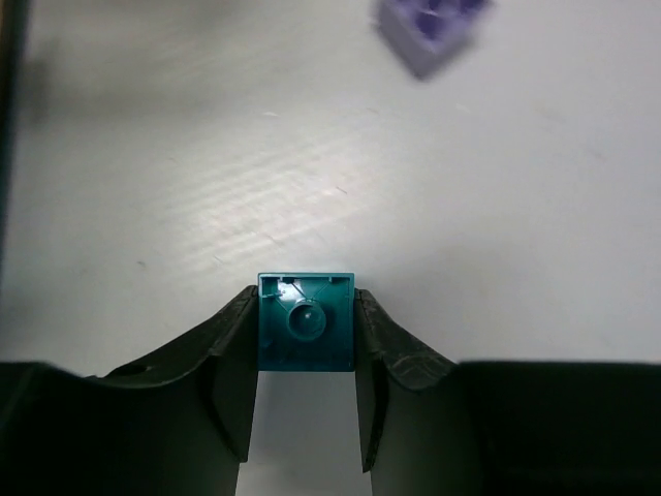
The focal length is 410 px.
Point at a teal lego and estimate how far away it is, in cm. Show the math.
Position in the image: (306, 323)
Endpoints: (306, 273), (306, 370)
Apparent span = 370 − 273 = 97 px
True span ≈ 3.2 cm
Distance = focal length × true span ÷ apparent span = 410 × 3.2 ÷ 97 = 13.5 cm
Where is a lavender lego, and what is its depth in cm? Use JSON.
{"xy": [431, 27], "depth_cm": 15.3}
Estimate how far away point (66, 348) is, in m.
0.17
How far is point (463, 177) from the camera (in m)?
0.17
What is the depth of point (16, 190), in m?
0.17
